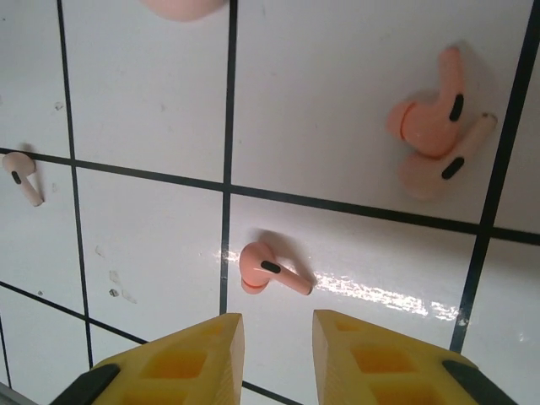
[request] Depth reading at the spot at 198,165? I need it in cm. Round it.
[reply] 15 cm
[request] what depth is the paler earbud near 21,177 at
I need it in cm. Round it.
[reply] 19 cm
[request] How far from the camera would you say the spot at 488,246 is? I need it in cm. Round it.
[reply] 11 cm
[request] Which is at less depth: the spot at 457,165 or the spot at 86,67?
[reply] the spot at 457,165
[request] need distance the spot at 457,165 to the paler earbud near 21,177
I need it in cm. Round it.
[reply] 22 cm
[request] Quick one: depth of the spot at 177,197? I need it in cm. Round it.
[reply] 16 cm
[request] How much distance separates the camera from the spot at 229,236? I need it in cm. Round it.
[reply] 15 cm
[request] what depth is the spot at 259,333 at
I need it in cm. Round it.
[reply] 16 cm
